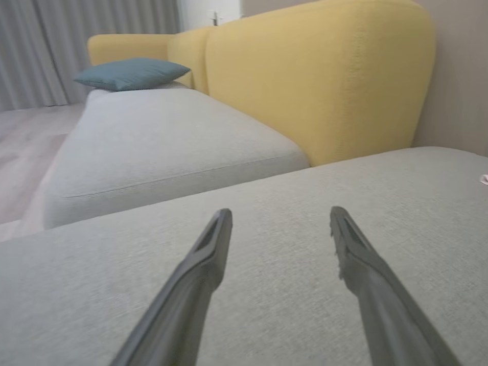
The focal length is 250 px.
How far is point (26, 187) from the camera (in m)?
1.102
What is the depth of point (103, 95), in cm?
122.5
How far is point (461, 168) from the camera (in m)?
0.431
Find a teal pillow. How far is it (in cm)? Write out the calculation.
Position in the image: (139, 73)
Edge pixels: (75, 78), (189, 69)
Size in the image = √((189 − 75)² + (78 − 69)²) = 114 px
True size ≈ 64.5 cm
Distance from the camera = focal length × true size ÷ size in the image = 250 × 64.5 ÷ 114 = 141.4 cm
